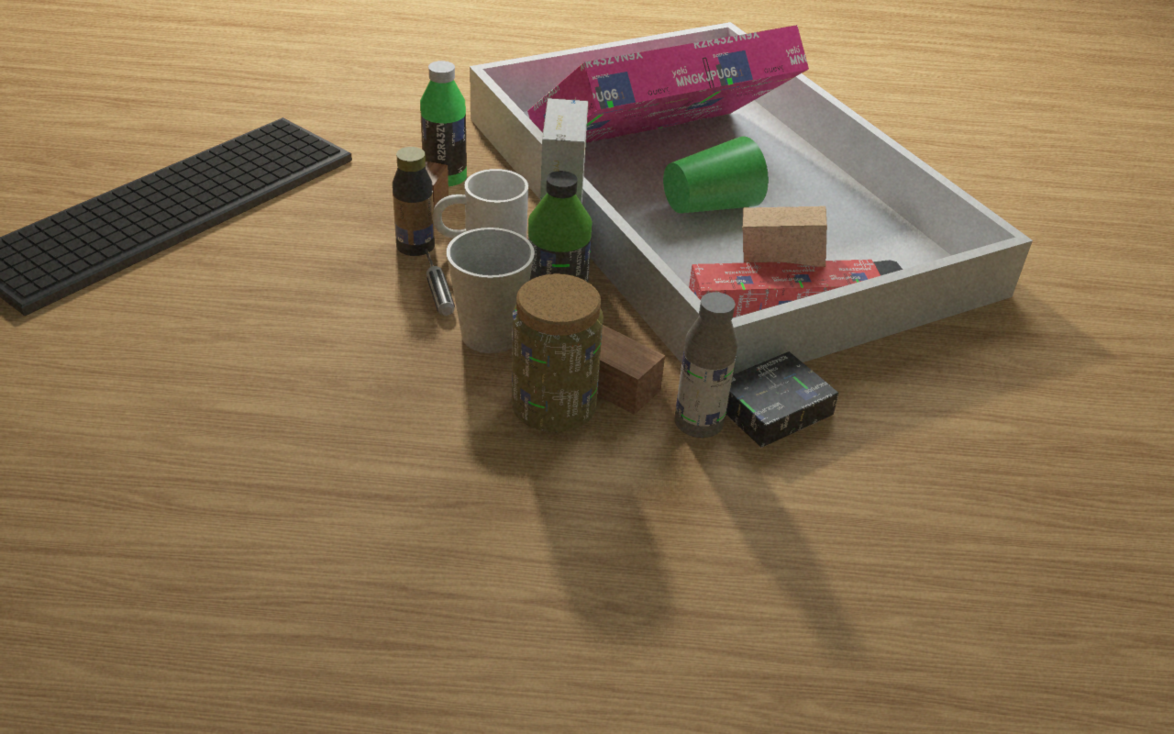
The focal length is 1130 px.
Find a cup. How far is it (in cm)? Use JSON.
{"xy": [488, 293], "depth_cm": 107.4}
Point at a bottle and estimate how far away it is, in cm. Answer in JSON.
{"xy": [707, 368], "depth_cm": 100.2}
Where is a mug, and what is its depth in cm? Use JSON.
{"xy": [489, 210], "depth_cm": 121.4}
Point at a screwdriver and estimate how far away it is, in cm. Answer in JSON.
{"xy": [439, 289], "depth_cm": 118.3}
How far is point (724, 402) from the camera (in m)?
1.038
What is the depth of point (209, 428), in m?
1.032
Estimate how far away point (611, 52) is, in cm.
153.1
